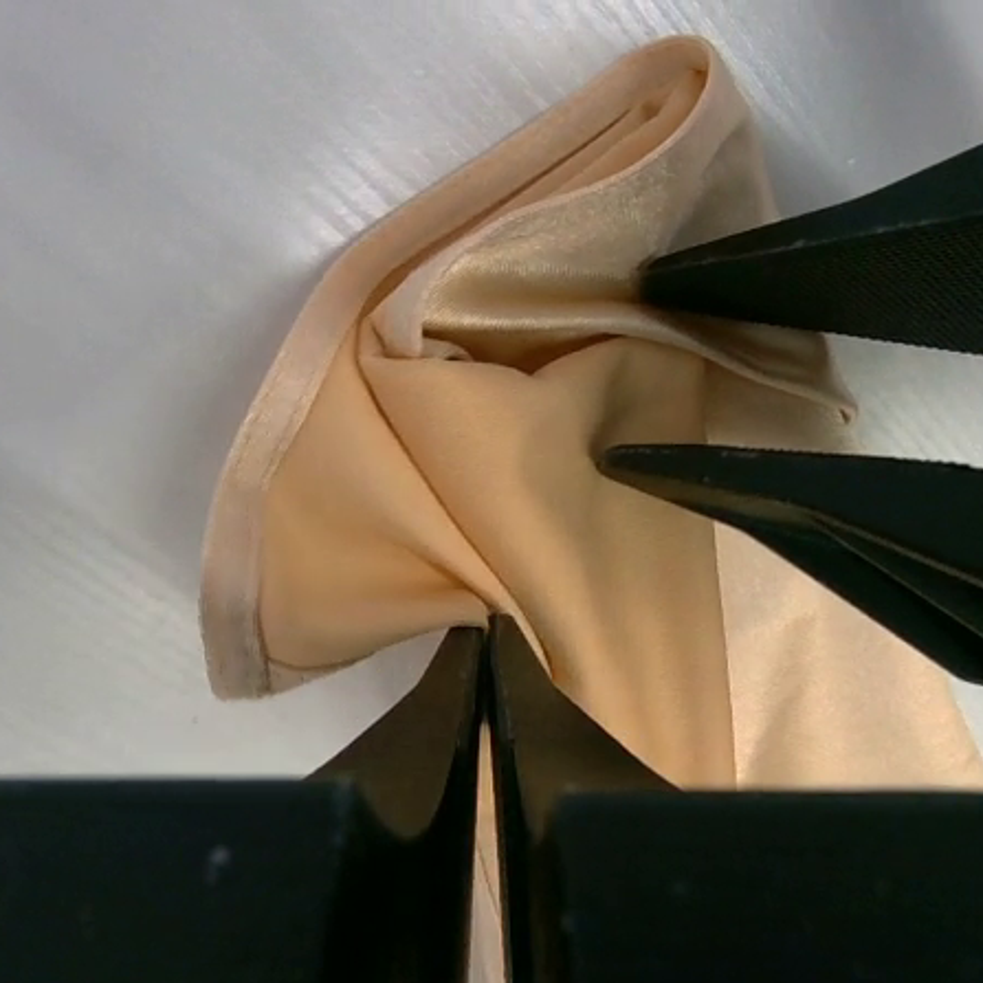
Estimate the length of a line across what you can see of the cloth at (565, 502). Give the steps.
Real size ≈ 13.2 cm
Edges: (203, 632), (849, 402)
Size in pixels = √((849 − 203)² + (632 − 402)²) = 686 px
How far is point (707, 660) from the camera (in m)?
0.178
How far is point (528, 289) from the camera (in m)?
0.148
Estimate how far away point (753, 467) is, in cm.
13.0
